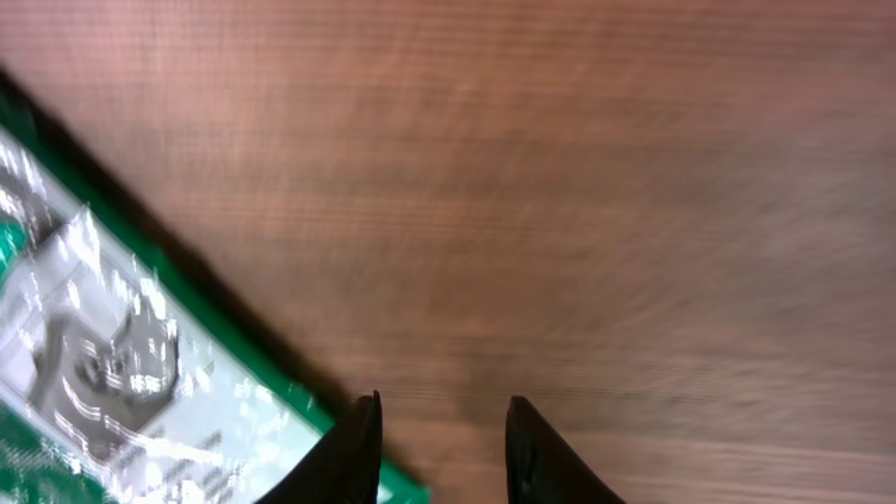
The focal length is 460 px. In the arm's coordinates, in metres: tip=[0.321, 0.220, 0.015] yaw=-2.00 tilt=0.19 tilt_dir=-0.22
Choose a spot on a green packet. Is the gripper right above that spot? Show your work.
Green packet: at (154, 413)
Spot straight below the gripper: (447, 356)
Error right in the picture ≈ -0.085 m
Error up in the picture ≈ -0.021 m
Picture right, in the arm's axes = (cos(yaw), sin(yaw)) = (cos(-2.00), sin(-2.00)) = (-0.416, -0.909)
Picture up, in the arm's axes = (-sin(yaw), cos(yaw)) = (0.909, -0.416)
Move = error right * picture right + error up * picture up = -0.085 * (-0.416, -0.909) + (-0.021) * (0.909, -0.416) = (0.016, 0.086) m
Goal = tip + move = (0.321, 0.220) + (0.016, 0.086) = (0.337, 0.306) m
Distance to move = sqrt(0.016^2 + 0.086^2) = 0.087 m
Lined up (within 0.02 m)? 0.087 >= 0.02, so no
